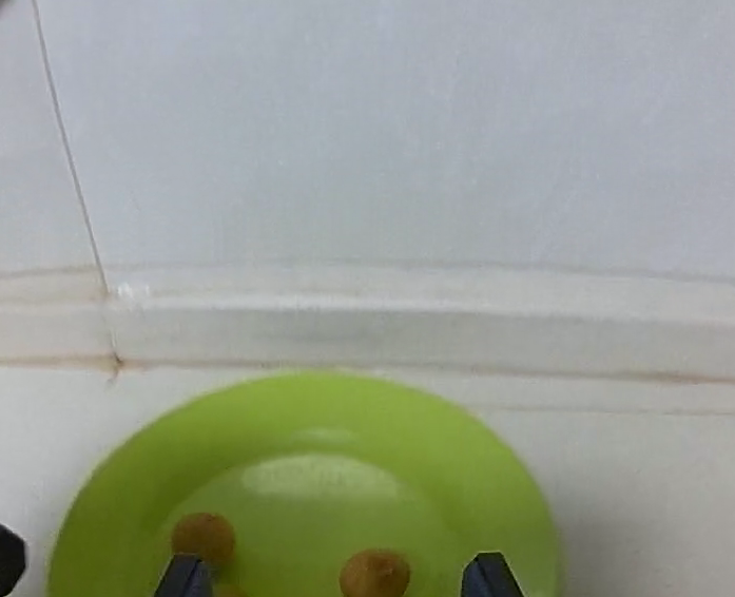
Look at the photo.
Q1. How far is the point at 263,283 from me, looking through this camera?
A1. 14.2 in

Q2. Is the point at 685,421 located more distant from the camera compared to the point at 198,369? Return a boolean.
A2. false

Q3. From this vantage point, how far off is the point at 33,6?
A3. 10.9 in

